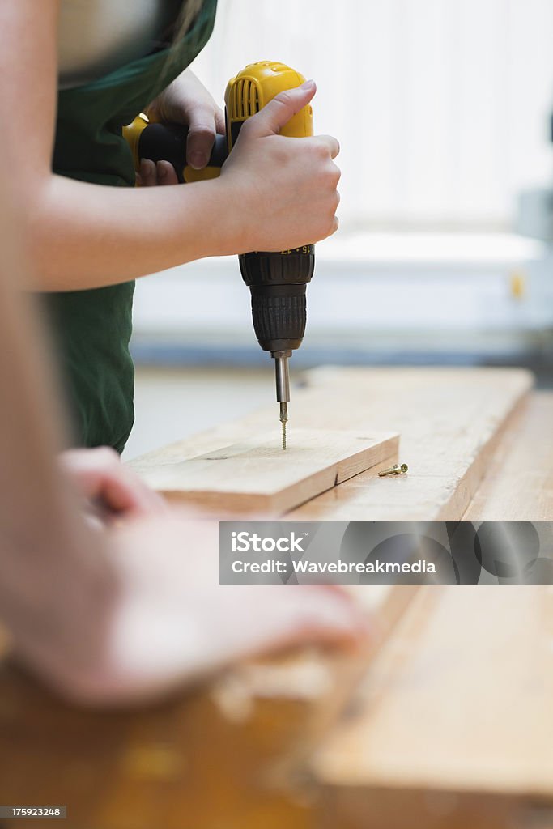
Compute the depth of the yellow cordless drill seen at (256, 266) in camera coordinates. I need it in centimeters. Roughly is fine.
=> Approximately 101 centimeters
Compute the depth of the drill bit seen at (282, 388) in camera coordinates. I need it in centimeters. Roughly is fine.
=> Approximately 106 centimeters
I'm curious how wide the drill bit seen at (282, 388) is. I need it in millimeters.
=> Approximately 9 millimeters
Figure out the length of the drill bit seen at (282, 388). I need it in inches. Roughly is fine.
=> Approximately 3 inches
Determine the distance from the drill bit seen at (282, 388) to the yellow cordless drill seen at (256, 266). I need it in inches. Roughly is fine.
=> Approximately 4 inches
